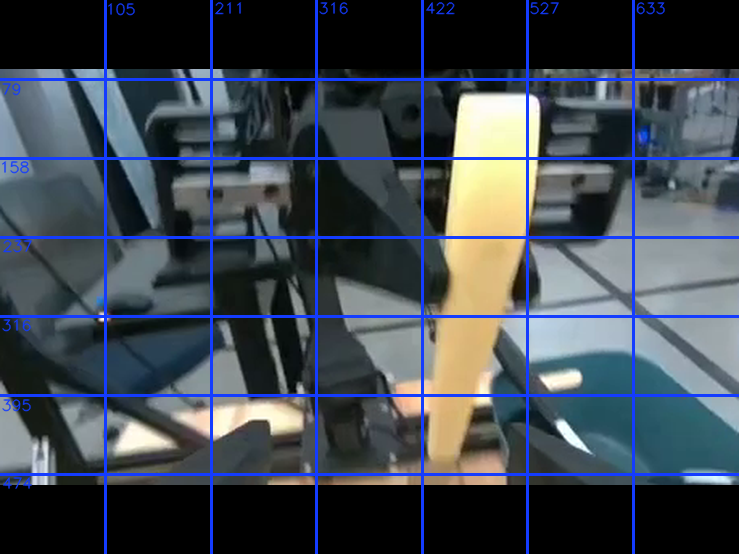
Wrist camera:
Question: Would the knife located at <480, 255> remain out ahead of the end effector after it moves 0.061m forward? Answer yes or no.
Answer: No.

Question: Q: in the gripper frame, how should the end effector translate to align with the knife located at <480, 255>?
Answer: Right: 0.022m, then up: 0.034m.

